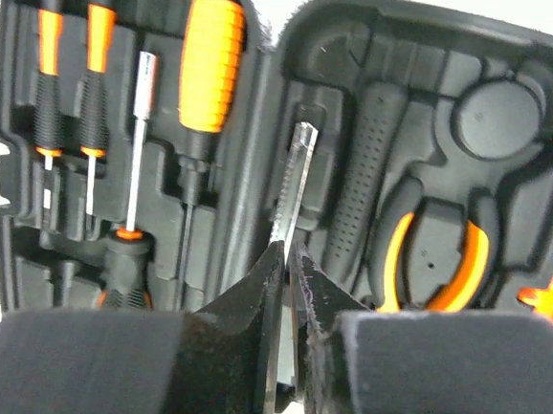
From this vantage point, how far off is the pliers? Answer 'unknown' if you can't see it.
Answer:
~178 mm.
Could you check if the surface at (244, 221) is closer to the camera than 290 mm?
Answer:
Yes.
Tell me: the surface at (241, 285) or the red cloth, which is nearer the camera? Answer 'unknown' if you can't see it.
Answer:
unknown
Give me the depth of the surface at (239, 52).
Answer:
~181 mm.
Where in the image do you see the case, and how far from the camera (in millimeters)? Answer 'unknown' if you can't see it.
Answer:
(515, 66), 164 mm
